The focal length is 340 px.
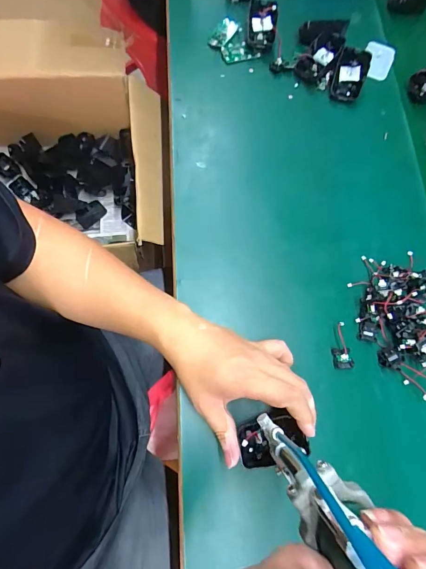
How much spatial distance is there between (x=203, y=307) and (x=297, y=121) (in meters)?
0.298

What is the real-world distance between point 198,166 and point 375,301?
282 millimetres

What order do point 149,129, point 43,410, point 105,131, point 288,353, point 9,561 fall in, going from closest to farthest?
point 9,561 → point 43,410 → point 288,353 → point 149,129 → point 105,131

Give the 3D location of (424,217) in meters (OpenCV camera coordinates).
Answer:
(0.277, -0.087, 0.449)

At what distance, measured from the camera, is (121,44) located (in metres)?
0.672

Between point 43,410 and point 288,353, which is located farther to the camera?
point 288,353

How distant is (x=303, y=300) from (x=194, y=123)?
11.41 inches

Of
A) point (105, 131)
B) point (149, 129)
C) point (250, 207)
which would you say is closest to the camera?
point (250, 207)

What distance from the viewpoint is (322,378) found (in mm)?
403

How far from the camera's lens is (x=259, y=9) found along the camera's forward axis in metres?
0.490

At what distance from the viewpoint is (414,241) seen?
1.443 ft

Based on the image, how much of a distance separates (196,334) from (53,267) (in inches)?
6.48

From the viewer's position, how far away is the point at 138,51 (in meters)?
0.829

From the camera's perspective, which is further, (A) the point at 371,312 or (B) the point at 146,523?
(B) the point at 146,523

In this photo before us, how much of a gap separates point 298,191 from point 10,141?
670 millimetres

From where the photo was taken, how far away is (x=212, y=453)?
52.1 centimetres

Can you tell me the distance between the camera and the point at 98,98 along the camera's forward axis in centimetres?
66.3

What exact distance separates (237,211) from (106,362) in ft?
0.854

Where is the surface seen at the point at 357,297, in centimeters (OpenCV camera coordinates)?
(17.6, 1.6, 42.1)

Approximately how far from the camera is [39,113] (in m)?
0.689

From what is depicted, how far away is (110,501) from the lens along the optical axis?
0.419m

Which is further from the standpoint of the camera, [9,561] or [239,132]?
[239,132]

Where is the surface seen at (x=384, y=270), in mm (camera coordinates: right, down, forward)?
(209, -17, 421)
